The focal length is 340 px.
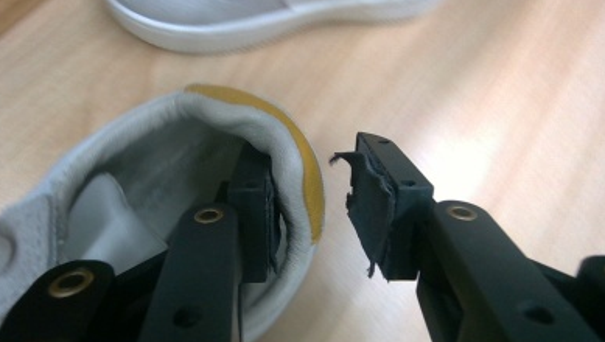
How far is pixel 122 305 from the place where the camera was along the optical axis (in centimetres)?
6.2

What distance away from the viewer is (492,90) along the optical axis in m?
0.168

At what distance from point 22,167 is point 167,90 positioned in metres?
0.067

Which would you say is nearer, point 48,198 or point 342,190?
point 48,198

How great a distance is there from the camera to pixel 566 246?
0.494 feet

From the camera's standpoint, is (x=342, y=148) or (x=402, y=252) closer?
(x=402, y=252)

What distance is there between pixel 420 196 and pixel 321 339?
3.22 inches

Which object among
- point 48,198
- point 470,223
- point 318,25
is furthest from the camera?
point 318,25

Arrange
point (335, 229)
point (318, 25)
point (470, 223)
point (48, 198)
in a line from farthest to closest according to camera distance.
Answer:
point (318, 25), point (335, 229), point (48, 198), point (470, 223)

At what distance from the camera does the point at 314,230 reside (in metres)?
0.098

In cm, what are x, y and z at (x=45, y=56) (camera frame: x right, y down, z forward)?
(-11.6, -5.2, 14.9)

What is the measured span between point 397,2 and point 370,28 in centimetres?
2.1

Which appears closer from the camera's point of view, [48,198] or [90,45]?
[48,198]

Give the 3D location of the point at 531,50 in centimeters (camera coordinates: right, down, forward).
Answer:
(11.9, -6.3, 17.7)

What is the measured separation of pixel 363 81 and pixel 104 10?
12.8cm

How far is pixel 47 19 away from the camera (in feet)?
0.504

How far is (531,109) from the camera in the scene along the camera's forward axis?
167 mm

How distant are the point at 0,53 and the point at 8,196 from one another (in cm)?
6.7

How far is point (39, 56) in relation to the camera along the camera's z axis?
14.9cm

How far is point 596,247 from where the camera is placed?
152 millimetres

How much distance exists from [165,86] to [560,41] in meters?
0.203

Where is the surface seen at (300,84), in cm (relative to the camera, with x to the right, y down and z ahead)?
(-0.1, -4.0, 15.8)

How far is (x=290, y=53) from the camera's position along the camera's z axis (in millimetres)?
162
